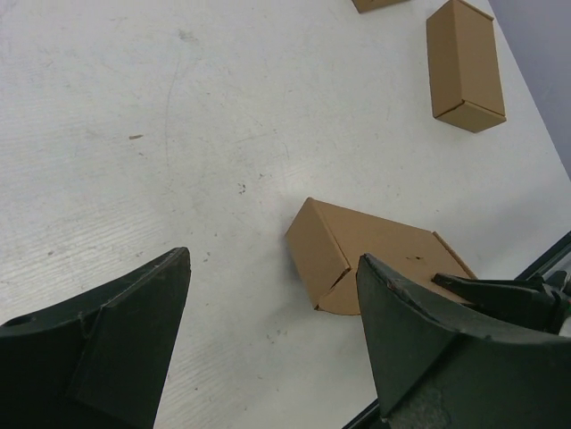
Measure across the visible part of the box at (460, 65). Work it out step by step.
Actual size ≈ 10.4 cm
Endpoints: (429, 70), (497, 61)
Size in the image = √((497 − 429)² + (70 − 61)²) = 69 px
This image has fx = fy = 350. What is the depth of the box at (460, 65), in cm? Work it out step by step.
Distance from the camera = focal length × actual size / size in the image = 350 × 10.4 / 69 = 52.8 cm
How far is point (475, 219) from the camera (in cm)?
51.5
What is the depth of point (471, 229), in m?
0.506
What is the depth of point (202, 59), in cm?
37.4
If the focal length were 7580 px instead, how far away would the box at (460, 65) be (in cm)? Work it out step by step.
Distance from the camera = focal length × actual size / size in the image = 7580 × 10.4 / 69 = 1142.5 cm
